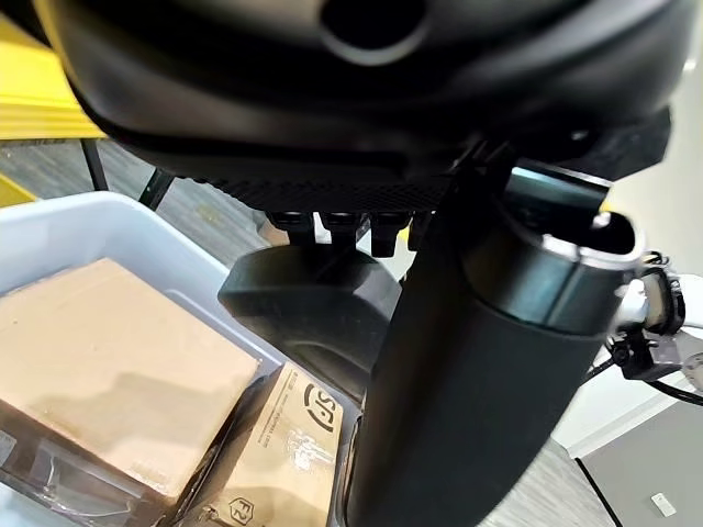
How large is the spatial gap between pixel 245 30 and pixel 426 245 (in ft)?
0.160

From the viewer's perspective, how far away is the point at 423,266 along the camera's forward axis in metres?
0.073

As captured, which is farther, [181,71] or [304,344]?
[304,344]

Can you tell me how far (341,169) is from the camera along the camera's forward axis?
0.060 metres

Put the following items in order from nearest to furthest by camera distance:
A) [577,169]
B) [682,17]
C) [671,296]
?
1. [682,17]
2. [577,169]
3. [671,296]

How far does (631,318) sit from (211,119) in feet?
1.106

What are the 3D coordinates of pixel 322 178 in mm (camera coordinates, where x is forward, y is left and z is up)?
(64, 9, 19)

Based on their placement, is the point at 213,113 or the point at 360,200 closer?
the point at 213,113

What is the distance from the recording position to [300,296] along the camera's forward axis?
0.478 ft

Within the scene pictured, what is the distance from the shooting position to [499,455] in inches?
2.72

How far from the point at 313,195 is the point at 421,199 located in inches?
1.06

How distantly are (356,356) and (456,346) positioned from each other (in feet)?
0.327

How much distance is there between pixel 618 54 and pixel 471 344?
45 millimetres

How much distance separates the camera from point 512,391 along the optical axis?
0.202ft

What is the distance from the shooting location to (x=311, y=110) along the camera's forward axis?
0.049 meters

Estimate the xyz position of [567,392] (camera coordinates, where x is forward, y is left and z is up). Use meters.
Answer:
(0.061, -0.036, -0.020)

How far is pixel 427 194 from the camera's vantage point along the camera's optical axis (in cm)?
7.5

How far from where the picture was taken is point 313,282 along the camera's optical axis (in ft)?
0.463

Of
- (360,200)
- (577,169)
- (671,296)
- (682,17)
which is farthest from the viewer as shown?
(671,296)

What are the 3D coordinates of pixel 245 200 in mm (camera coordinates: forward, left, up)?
(89, 33, 21)

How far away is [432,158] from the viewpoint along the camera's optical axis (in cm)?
5.8

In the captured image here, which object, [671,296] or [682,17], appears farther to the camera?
[671,296]

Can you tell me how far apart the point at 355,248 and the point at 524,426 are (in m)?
0.103
